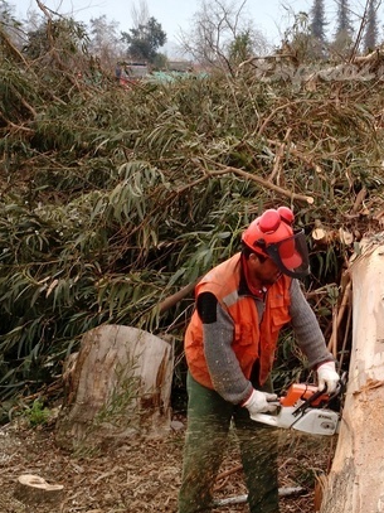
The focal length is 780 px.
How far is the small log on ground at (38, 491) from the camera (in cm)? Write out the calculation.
Endpoints: (15, 486), (63, 494)
True size ~ 23.6 cm
Apparent size = sqrt((63 - 15)**2 + (494 - 486)**2) = 49 px
Distance = focal length * true size / apparent size = 780 * 23.6 / 49 = 375.7 cm
